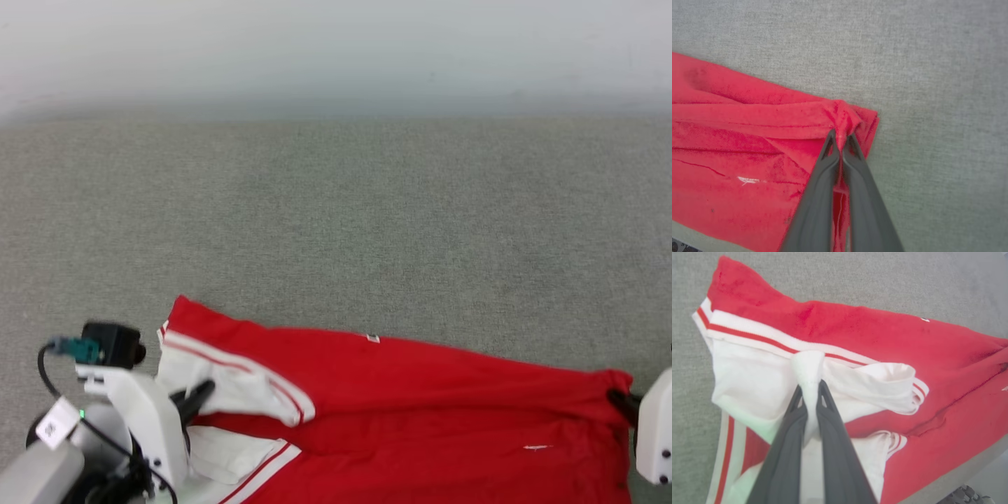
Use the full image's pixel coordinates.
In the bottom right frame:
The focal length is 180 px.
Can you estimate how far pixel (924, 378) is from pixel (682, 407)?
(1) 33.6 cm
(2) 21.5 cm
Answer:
(2)
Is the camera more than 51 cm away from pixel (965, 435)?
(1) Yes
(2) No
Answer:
(2)
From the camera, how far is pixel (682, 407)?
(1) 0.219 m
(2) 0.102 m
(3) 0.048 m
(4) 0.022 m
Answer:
(2)
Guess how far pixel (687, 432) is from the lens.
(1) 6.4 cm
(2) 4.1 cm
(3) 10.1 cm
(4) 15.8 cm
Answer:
(3)
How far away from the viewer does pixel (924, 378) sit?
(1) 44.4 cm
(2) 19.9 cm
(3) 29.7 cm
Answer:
(2)
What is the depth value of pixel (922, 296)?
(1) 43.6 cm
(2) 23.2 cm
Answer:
(2)
